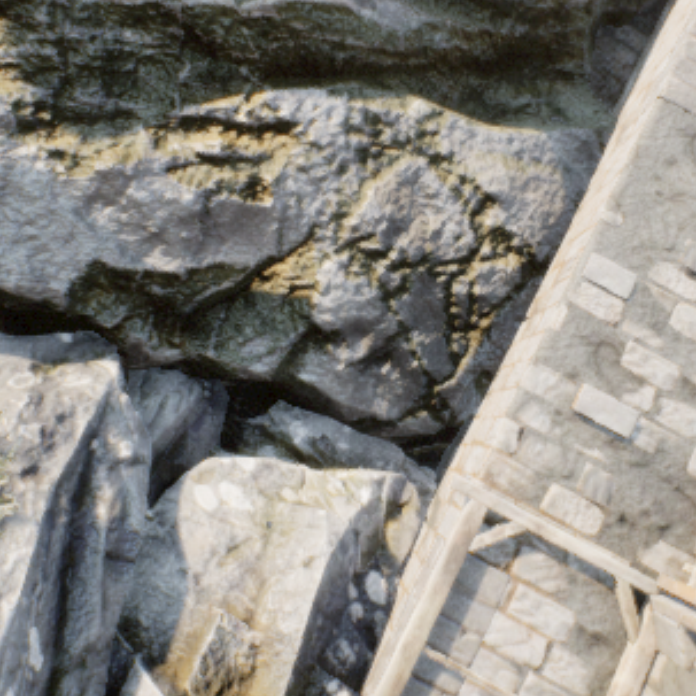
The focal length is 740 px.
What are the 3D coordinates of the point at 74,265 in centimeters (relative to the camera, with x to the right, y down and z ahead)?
(-292, -95, 834)

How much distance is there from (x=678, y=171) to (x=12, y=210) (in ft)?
25.2

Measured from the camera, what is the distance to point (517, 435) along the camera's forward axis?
324 inches

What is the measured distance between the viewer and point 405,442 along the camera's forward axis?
33.5ft

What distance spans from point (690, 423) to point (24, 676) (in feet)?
23.0

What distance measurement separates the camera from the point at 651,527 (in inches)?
321

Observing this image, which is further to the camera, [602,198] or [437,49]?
[437,49]

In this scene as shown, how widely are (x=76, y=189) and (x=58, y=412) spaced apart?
7.79 feet

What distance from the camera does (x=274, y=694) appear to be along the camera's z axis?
7836 millimetres

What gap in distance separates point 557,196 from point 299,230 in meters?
3.89

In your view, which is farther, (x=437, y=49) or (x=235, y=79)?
(x=437, y=49)

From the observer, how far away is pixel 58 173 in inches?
319

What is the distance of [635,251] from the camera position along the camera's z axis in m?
8.48

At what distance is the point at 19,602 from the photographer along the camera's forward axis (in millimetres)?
6640

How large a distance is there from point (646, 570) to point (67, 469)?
6.15 m

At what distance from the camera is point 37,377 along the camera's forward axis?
8242mm

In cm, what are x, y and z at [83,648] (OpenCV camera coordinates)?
(-231, 264, 723)

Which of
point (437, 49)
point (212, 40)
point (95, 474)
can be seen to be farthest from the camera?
point (437, 49)

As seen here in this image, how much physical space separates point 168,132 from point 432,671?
6.55 m

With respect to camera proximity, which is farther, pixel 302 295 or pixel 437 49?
pixel 437 49

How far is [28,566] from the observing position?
268 inches

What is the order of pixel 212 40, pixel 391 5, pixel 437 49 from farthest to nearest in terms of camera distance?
1. pixel 437 49
2. pixel 391 5
3. pixel 212 40

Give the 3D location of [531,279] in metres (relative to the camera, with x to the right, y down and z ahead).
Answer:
(2.64, -1.00, 10.13)
